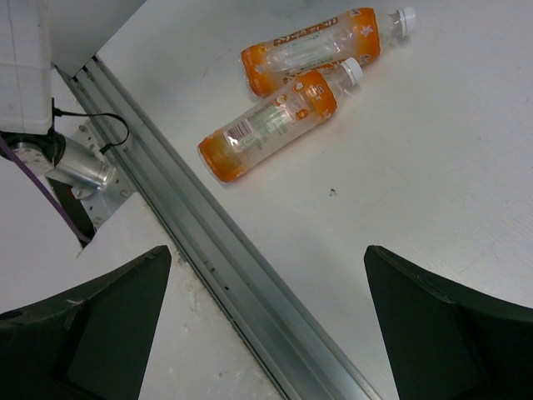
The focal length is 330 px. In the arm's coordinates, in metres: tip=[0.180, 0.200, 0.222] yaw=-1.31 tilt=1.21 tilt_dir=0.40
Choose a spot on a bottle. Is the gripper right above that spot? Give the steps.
Bottle: pixel (358, 33)
Spot straight below the gripper: (343, 291)
Error right in the picture ≈ 0.052 m
Error up in the picture ≈ 0.288 m
Picture right, in the arm's axes = (cos(yaw), sin(yaw)) = (cos(-1.31), sin(-1.31)) = (0.258, -0.966)
Picture up, in the arm's axes = (-sin(yaw), cos(yaw)) = (0.966, 0.258)
Move = error right · picture right + error up · picture up = 0.052 · (0.258, -0.966) + 0.288 · (0.966, 0.258) = (0.292, 0.024) m
New position = tip + move = (0.180, 0.200) + (0.292, 0.024) = (0.472, 0.224) m
Length of the move = √(0.292² + 0.024²) = 0.293 m
Lined up (within 0.02 m)? 0.293 ≥ 0.02, so no
